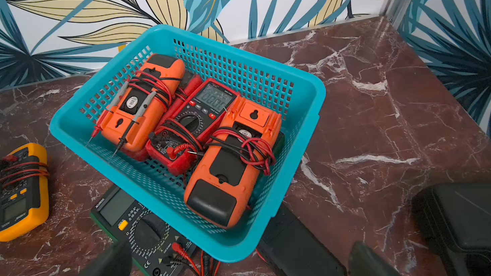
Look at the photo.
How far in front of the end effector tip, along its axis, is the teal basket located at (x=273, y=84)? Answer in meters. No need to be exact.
About 0.31 m along the axis.
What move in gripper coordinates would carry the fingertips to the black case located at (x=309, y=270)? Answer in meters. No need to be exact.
In the end effector's own frame, reaching the black case located at (x=309, y=270) takes a move of 0.08 m to the right, 0.17 m down and 0.10 m forward.
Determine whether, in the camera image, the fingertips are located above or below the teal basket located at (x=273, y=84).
The fingertips appear below the teal basket located at (x=273, y=84) in the camera image.
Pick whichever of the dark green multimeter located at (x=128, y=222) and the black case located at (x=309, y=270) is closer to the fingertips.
The black case — that one's closer.
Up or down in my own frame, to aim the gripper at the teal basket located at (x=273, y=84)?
In gripper coordinates, pointing straight at the teal basket located at (x=273, y=84) requires the gripper to move down.
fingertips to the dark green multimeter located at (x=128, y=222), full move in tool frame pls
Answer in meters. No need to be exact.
It's 0.16 m to the left, 0.18 m down and 0.17 m forward.
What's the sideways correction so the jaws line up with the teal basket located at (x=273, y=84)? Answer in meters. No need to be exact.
0.06 m to the right, approximately.
